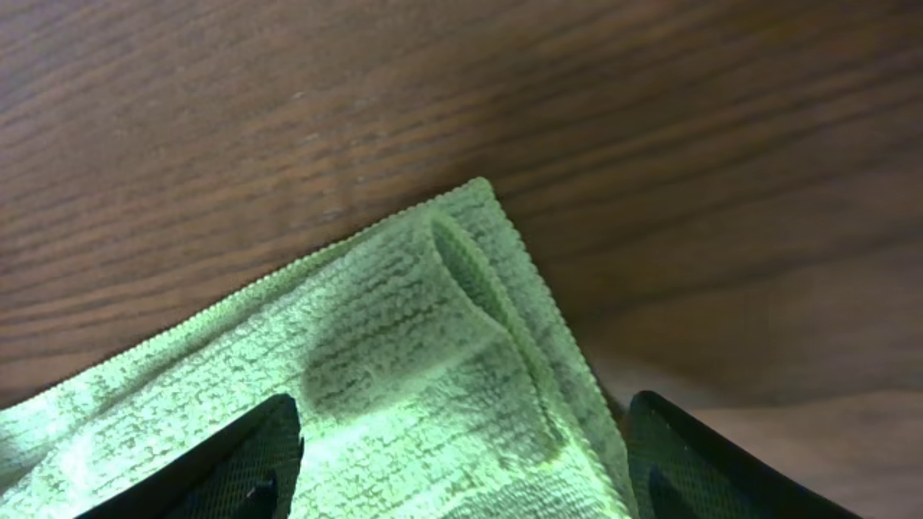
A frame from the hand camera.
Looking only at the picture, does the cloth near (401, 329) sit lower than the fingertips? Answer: No.
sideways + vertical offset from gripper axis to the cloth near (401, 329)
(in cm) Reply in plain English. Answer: 1.4 centimeters left and 0.6 centimeters up in the gripper's own frame.
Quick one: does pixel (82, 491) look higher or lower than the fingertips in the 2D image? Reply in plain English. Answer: In the 2D image, pixel (82, 491) appears lower than the fingertips.
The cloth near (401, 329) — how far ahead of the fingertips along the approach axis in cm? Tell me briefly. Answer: Roughly 2.8 centimeters.
